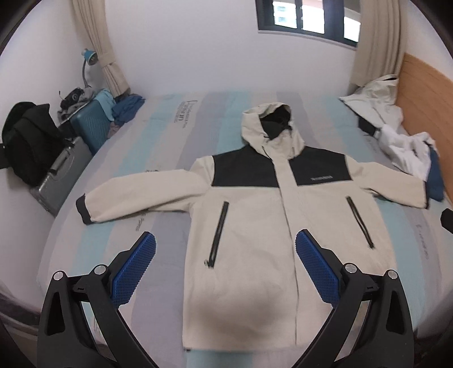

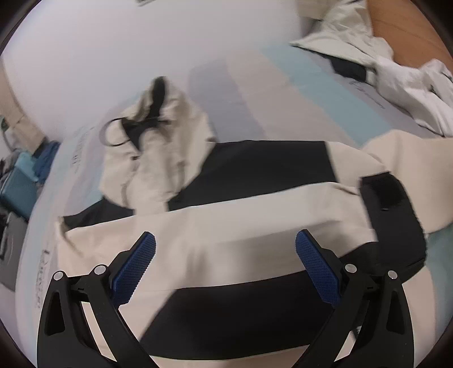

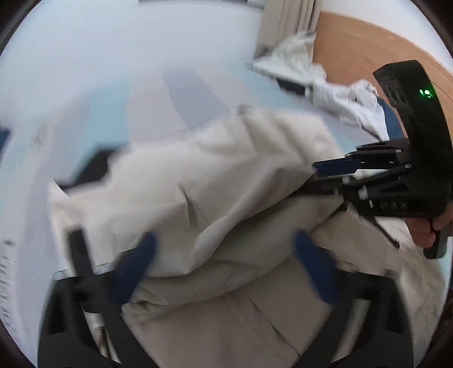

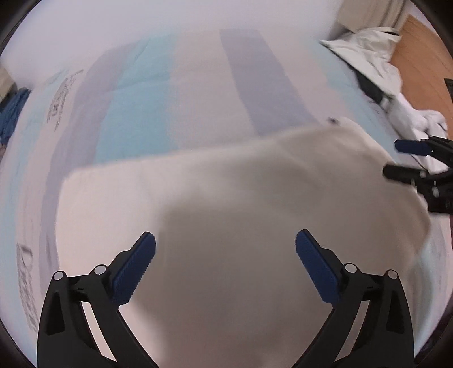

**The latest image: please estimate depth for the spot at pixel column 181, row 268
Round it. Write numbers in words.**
sixteen centimetres

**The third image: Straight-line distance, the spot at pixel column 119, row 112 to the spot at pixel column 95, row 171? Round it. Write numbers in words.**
thirty centimetres

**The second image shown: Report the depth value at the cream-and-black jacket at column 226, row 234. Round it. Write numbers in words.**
seventeen centimetres

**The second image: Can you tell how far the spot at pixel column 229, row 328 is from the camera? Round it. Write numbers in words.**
twelve centimetres

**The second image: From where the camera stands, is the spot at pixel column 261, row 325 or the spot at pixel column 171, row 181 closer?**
the spot at pixel column 261, row 325

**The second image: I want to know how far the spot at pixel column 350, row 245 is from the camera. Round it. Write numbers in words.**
twelve centimetres

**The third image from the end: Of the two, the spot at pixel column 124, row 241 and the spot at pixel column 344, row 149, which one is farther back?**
the spot at pixel column 124, row 241

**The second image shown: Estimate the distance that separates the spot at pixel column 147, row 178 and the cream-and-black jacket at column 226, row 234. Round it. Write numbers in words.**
sixteen centimetres

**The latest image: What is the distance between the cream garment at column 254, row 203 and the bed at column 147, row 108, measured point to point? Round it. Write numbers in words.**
twenty-seven centimetres

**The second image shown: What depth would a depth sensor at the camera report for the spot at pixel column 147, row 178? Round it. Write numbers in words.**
twenty-five centimetres

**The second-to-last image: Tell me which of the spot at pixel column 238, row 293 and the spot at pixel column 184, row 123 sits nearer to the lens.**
the spot at pixel column 238, row 293

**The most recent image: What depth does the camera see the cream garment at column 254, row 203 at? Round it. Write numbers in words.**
nineteen centimetres

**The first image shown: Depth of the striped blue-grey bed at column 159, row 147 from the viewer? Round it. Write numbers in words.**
seventy-four centimetres

